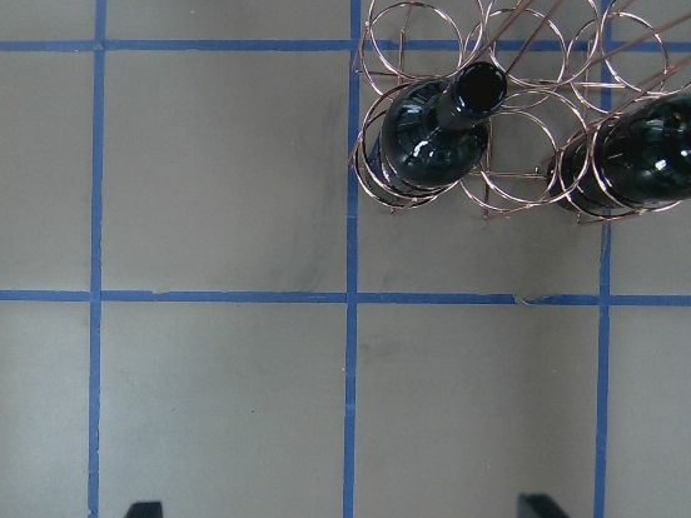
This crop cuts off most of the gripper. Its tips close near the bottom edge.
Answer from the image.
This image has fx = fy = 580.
end effector tip to the bottle at (431, 143) distance = 265mm
